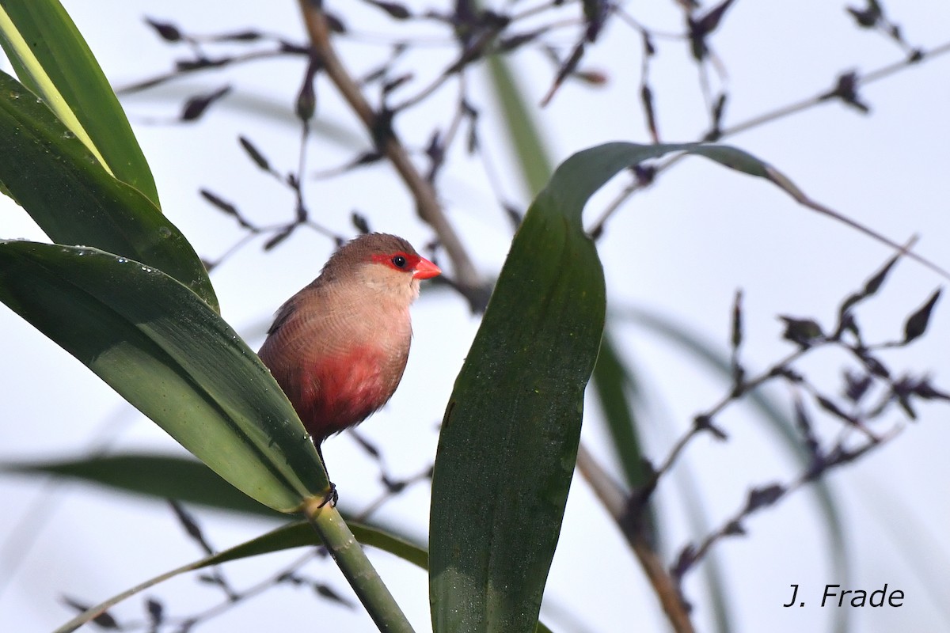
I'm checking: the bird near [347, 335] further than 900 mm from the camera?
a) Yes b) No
b
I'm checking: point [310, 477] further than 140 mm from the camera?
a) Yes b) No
a
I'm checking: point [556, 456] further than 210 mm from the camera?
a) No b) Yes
b
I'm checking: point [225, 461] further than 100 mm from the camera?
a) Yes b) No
a
